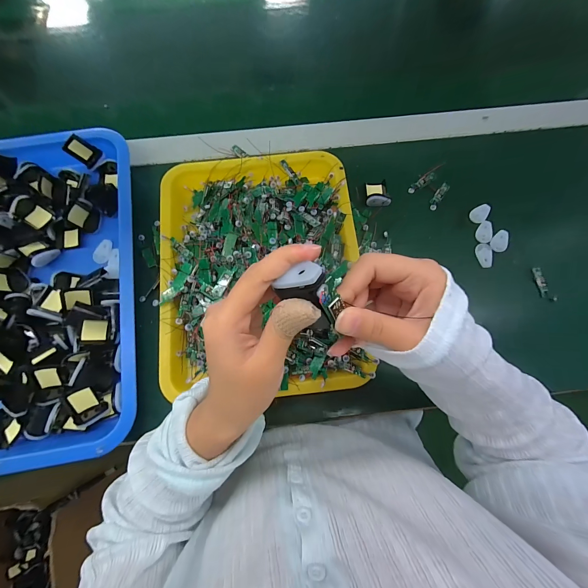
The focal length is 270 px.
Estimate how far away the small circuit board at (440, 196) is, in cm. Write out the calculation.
Opposite edges: (446, 183), (430, 210)
True size ≈ 4.8 cm
Apparent size = √((446 − 430)² + (210 − 183)²) = 31 px
Distance from the camera = focal length × true size ÷ apparent size = 270 × 4.8 ÷ 31 = 41.8 cm
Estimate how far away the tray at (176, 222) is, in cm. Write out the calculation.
Opposite edges: (281, 154), (281, 397)
True size ≈ 32.1 cm
Apparent size = 397 − 154 = 243 px
Distance from the camera = focal length × true size ÷ apparent size = 270 × 32.1 ÷ 243 = 35.7 cm
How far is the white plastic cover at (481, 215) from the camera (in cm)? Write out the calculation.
Opposite edges: (469, 220), (491, 207)
True size ≈ 3.7 cm
Apparent size = √((491 − 469)² + (220 − 207)²) = 26 px
Distance from the camera = focal length × true size ÷ apparent size = 270 × 3.7 ÷ 26 = 38.4 cm
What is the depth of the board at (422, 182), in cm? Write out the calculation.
Opposite edges: (408, 193), (434, 172)
True size ≈ 5.1 cm
Apparent size = √((434 − 408)² + (193 − 172)²) = 33 px
Distance from the camera = focal length × true size ÷ apparent size = 270 × 5.1 ÷ 33 = 41.7 cm
